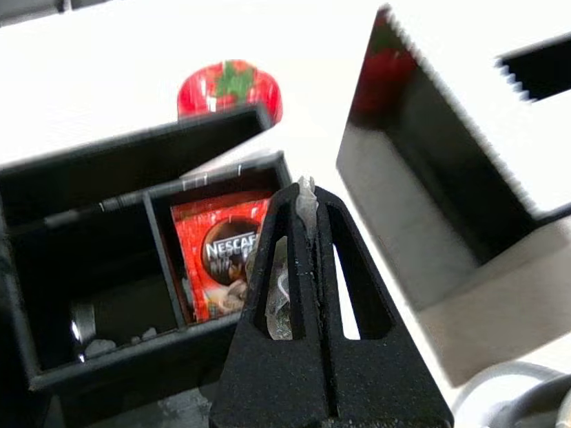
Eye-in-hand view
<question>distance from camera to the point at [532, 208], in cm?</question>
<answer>Somewhere near 18.2cm.</answer>
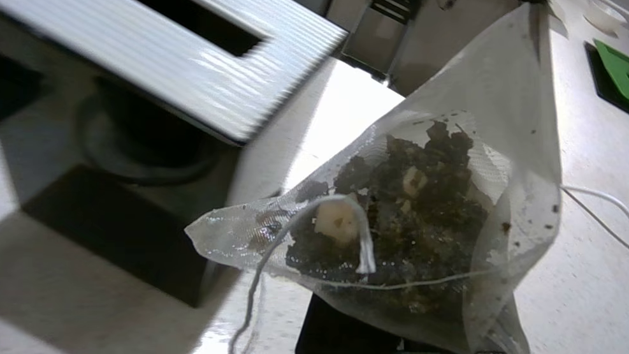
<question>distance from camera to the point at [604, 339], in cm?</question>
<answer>Somewhere near 32.9cm.</answer>
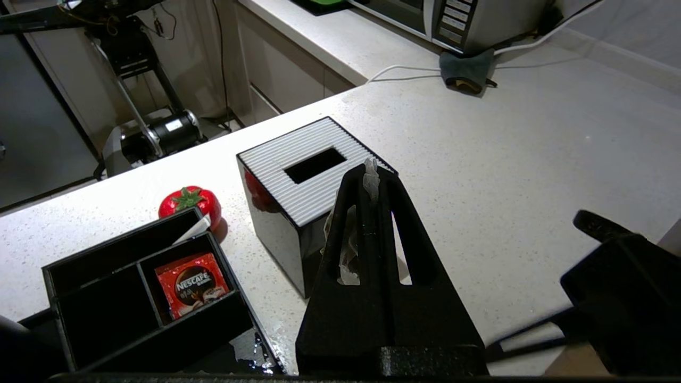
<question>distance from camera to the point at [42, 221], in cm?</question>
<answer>Somewhere near 50.2cm.</answer>
